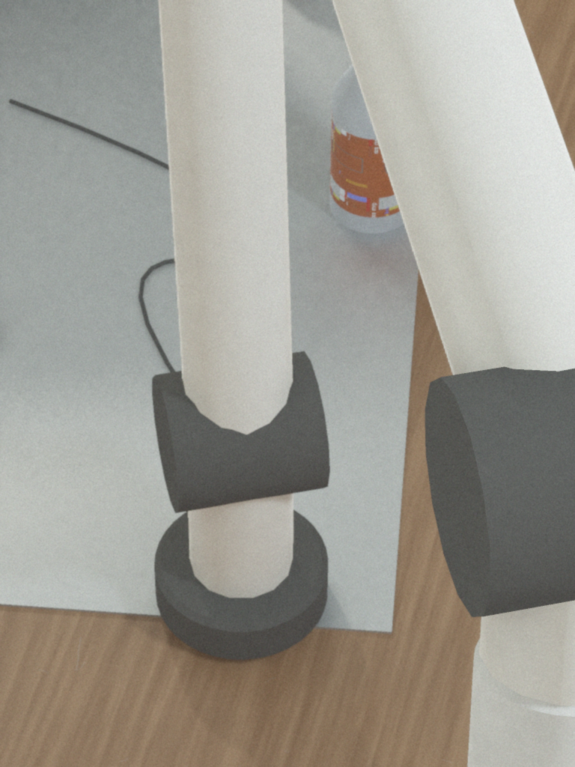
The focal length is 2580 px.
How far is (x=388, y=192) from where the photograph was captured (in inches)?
69.56

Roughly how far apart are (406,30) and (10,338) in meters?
0.87

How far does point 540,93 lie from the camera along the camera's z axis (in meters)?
0.89

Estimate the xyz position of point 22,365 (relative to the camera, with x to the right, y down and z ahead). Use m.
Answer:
(-0.175, -0.012, 1.706)

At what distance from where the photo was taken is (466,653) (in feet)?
5.08

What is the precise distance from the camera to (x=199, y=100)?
4.231ft

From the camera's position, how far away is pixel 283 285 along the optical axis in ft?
4.54

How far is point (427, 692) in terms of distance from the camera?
5.016ft

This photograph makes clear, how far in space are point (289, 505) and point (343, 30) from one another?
0.61 metres

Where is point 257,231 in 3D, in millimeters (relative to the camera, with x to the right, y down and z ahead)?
(-16, -79, 1344)

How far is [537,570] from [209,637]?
0.73m

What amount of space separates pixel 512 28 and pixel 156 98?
101.0 centimetres

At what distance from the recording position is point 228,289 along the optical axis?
1.36 m

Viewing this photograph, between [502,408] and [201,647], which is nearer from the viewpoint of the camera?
[502,408]

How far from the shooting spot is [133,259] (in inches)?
69.85

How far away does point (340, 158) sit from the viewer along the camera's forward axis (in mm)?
1758

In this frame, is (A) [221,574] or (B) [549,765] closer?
(B) [549,765]

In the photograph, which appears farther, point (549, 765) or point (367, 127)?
point (367, 127)

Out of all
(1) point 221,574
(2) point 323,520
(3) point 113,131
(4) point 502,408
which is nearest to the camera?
(4) point 502,408

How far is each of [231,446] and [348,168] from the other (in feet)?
1.26

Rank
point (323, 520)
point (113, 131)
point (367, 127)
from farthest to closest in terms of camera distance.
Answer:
point (113, 131) > point (367, 127) > point (323, 520)

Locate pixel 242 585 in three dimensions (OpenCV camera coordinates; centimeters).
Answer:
(-2.6, 11.9, 152.1)

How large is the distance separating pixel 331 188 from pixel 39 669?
43.6 centimetres
